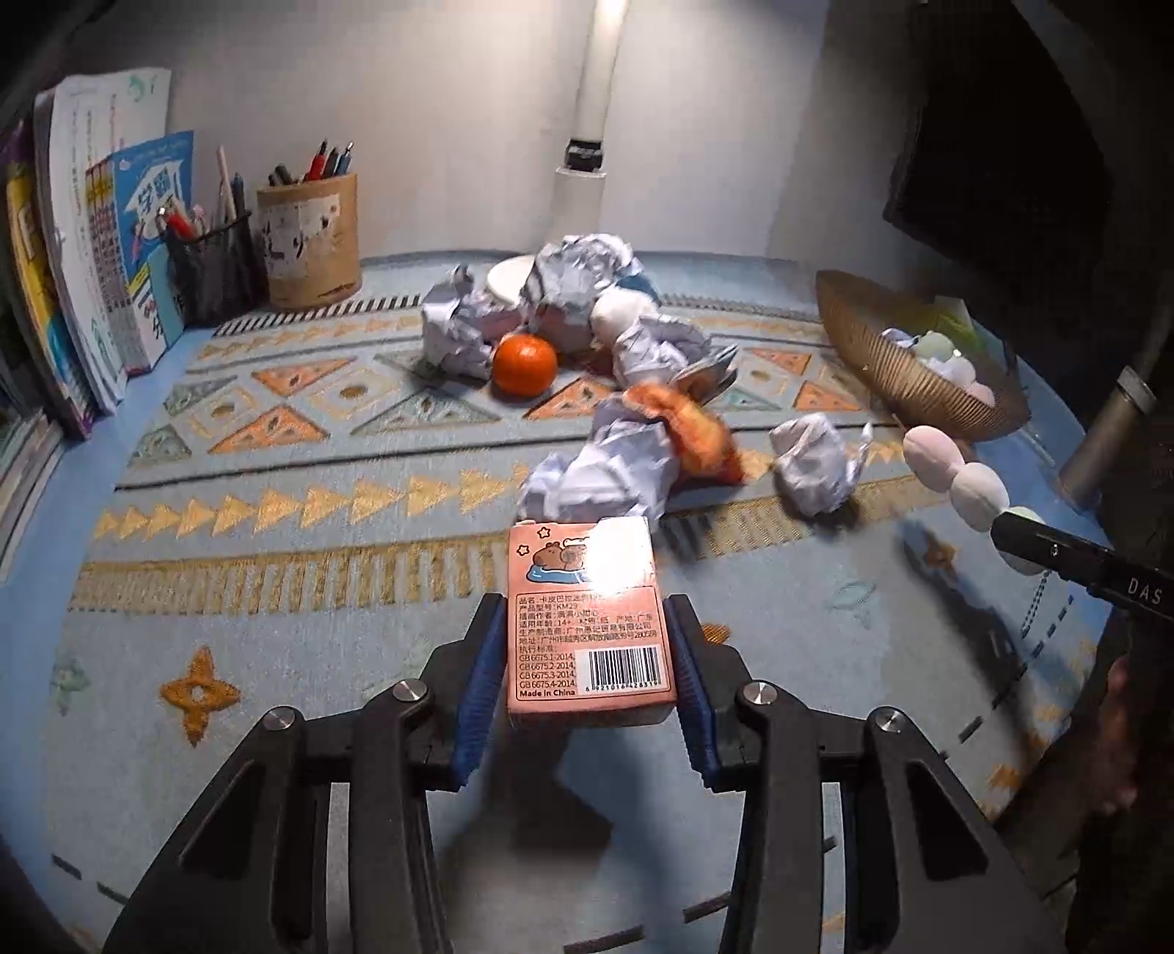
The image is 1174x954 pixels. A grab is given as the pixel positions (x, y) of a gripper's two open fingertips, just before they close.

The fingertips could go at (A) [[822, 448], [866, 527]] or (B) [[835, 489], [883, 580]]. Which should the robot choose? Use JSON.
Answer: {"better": "A", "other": "finger_hits_object"}

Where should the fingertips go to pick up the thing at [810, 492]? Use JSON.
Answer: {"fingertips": [[754, 427], [862, 503]]}

